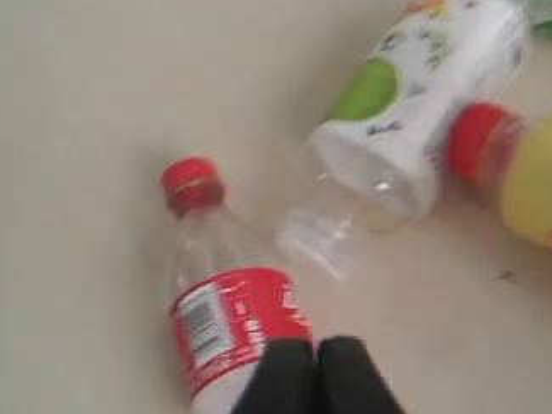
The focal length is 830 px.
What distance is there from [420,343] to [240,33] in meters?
0.245

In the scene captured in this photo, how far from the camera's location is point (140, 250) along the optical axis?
1.566ft

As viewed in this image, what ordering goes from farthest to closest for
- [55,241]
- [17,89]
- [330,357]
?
[17,89] > [55,241] > [330,357]

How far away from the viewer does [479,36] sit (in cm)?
41.5

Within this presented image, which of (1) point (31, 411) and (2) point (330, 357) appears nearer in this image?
(2) point (330, 357)

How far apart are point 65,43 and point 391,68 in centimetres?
26.4

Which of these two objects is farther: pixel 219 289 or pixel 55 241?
pixel 55 241

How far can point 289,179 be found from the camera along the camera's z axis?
1.557 feet

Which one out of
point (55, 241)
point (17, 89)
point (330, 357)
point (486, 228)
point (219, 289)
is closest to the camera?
point (330, 357)

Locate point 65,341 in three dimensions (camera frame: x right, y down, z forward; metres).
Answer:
(-0.113, 0.072, 0.461)

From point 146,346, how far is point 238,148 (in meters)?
0.127

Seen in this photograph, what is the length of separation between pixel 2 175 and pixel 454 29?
29.4cm

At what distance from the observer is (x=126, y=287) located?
46.7 cm

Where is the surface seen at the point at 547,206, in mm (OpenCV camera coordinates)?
(118, 0, 359)

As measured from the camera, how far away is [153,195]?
49.4cm

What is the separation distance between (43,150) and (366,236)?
22.1 centimetres

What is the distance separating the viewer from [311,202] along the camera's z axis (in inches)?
18.19

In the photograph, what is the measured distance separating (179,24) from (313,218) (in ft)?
0.619

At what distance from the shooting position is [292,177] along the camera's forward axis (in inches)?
18.69

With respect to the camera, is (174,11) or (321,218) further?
(174,11)

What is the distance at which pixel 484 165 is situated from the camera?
0.384m

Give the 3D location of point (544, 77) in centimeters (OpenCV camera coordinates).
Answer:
(15.2, -7.3, 46.5)

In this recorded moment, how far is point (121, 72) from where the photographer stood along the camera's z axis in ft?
1.815
